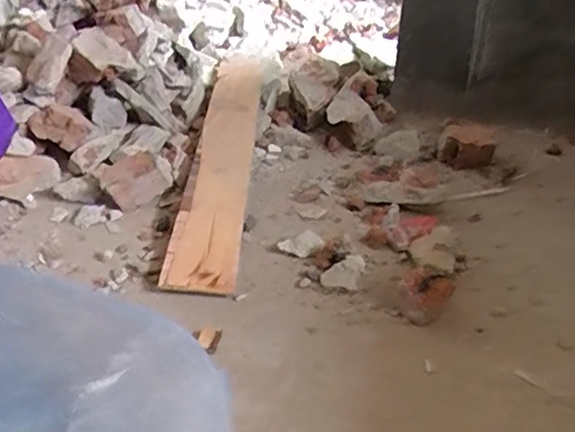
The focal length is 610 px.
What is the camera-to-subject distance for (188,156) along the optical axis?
3.534ft

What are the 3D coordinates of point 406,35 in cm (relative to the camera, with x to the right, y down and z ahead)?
(23.7, -35.9, 120.8)

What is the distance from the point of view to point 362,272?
85.7cm

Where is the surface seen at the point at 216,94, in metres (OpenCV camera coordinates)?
(-0.150, -0.253, 1.270)

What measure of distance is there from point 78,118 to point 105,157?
11.0cm

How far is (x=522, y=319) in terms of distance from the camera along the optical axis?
79.4cm

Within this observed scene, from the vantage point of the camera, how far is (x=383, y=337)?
74.8 centimetres

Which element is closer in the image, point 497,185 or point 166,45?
point 497,185

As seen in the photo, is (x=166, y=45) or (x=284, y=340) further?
(x=166, y=45)

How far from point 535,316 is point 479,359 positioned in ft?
0.41

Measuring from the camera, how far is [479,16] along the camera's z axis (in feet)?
3.85

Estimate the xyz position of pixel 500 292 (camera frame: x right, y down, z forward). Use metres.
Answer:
(0.300, 0.108, 0.851)

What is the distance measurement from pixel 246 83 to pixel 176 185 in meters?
0.36

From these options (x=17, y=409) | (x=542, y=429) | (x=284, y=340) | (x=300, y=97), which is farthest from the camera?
(x=300, y=97)

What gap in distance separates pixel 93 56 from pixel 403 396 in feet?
2.62

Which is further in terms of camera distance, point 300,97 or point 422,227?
point 300,97

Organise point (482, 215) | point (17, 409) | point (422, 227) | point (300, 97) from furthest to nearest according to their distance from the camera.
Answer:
point (300, 97)
point (482, 215)
point (422, 227)
point (17, 409)

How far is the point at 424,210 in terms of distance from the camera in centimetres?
100.3

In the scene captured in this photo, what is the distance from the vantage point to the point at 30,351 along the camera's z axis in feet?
0.87

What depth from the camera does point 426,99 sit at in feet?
4.12

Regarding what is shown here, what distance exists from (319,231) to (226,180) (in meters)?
0.18

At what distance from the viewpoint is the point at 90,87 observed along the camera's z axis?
1.18 meters

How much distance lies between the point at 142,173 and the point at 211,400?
2.376ft
